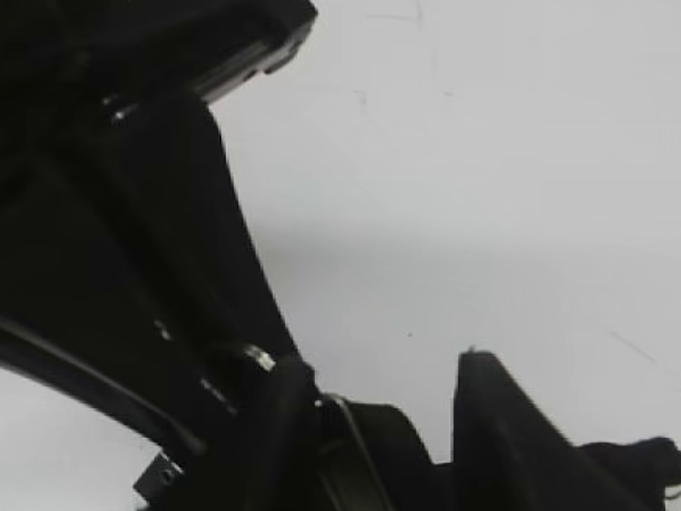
I need the actual distance from the spot at pixel x=232, y=22 to the spot at pixel x=303, y=427, not the on-screen one. Measure in mm. Just the number.
98
Based on this photo, what's the distance between the spot at pixel x=427, y=264 and the spot at pixel x=603, y=119 (mm)? Just the number.
135
Depth of the spot at pixel x=427, y=264 from the viewer (mm)? Just the number.
359
Estimate the camera's range to the spot at pixel x=287, y=359. Measure in mm. Just the number.
117
Can you measure the spot at pixel x=264, y=384 to the spot at pixel x=287, y=359 (mm)? Just the number.
11
How much distance separates the camera from the spot at pixel x=303, y=427 (mm)? Just the number.
102
